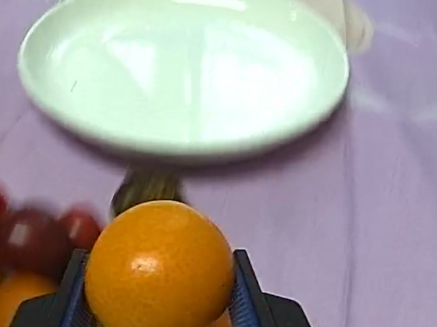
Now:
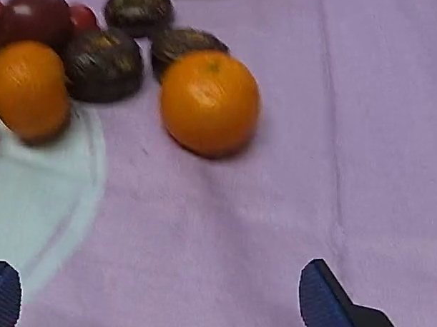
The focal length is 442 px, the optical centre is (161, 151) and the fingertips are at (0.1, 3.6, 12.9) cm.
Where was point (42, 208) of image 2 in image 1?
out of view
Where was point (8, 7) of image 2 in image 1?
[5, 221]
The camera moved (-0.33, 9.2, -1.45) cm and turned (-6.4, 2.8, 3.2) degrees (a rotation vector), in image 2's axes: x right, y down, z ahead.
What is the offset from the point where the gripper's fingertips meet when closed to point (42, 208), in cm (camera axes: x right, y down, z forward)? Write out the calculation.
In image 1: out of view, so can't triangulate
Depth ≈ 18.4 cm
Right of the camera = (x − centre x) × depth ÷ focal length = (42 − 161) × 18.4 ÷ 442 = -5.0 cm
Down from the camera = (y − centre y) × depth ÷ focal length = (208 − 151) × 18.4 ÷ 442 = 2.4 cm
Offset = (right, down, depth) − fingertips = (-5.0, 2.4, 18.4) − (0.1, 3.6, 12.9) = (-5.1, -1.2, 5.5) cm
Is that point where the fingertips would close? no
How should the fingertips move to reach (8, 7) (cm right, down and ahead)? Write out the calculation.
In image 1: (5, 221)
Lens distortion: too large to triangulate
Depth ≈ 20.9 cm
Right of the camera ≈ -7.9 cm
Down from the camera ≈ -7.4 cm
Offset = (right, down, depth) − fingertips = (-7.9, -7.4, 20.9) − (0.1, 3.6, 12.9) = (-8.0, -11.0, 8.0) cm
Is that point where the fingertips would close? no
